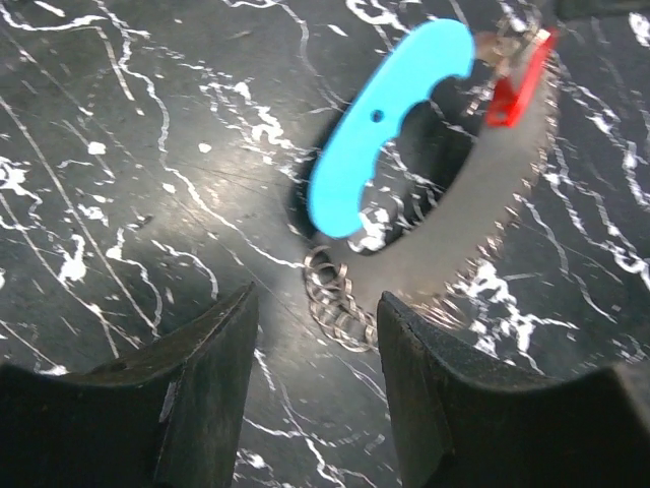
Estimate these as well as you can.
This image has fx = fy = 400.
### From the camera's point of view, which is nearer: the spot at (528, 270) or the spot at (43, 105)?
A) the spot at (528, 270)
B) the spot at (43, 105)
B) the spot at (43, 105)

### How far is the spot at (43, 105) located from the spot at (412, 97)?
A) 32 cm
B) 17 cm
B) 17 cm

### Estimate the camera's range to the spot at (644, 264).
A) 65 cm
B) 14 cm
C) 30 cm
C) 30 cm

